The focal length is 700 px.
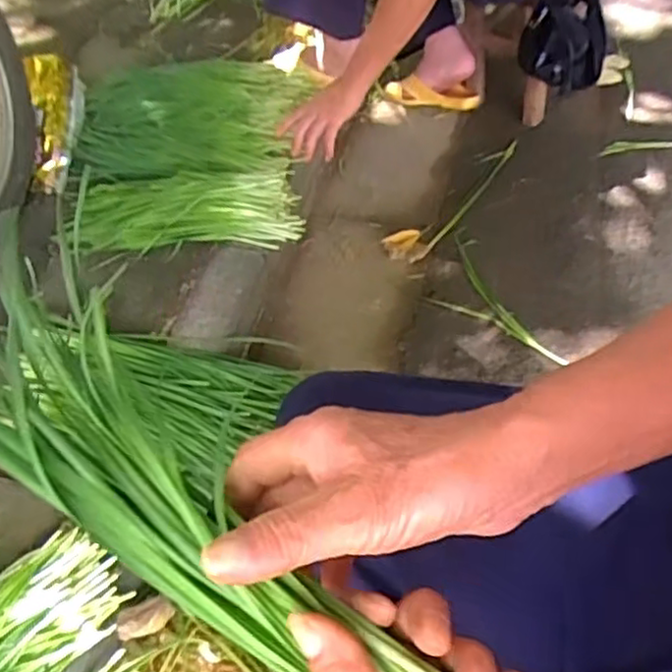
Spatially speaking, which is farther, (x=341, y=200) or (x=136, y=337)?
(x=341, y=200)

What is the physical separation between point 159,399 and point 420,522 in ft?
2.363

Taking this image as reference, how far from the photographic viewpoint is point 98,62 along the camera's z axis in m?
1.522

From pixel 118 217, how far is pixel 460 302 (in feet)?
1.901

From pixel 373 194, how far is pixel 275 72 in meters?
0.279

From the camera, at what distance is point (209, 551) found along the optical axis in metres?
0.269

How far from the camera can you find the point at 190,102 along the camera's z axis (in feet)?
4.122

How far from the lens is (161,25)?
1516mm

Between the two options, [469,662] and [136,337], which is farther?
[136,337]

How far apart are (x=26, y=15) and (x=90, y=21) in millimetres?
180

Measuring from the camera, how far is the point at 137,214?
114.6cm

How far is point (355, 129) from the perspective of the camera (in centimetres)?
147.1

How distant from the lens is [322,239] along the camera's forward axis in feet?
4.163

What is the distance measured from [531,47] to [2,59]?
2.961ft

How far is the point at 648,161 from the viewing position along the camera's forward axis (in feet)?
4.294

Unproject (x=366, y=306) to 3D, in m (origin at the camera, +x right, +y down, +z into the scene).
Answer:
(0.051, -0.050, 1.165)

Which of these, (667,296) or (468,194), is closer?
(667,296)

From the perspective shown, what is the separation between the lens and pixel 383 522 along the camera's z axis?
27.8cm

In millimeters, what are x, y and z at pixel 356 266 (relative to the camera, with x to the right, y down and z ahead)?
(35, -122, 1230)

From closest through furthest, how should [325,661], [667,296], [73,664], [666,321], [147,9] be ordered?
[325,661] → [666,321] → [73,664] → [667,296] → [147,9]

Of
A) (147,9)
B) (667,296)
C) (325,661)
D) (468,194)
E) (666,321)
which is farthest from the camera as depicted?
(147,9)

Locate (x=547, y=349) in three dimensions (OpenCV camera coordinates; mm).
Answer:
(327, 20, 1083)

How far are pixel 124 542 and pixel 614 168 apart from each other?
124.7 centimetres
